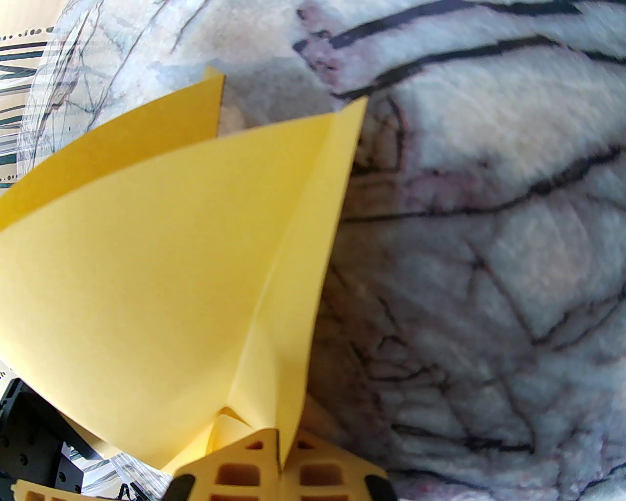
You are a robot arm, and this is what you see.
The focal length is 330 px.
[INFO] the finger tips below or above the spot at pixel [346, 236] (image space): below
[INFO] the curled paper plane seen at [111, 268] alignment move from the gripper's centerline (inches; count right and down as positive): -1.5, -2.1
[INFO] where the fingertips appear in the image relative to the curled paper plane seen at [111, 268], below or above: below
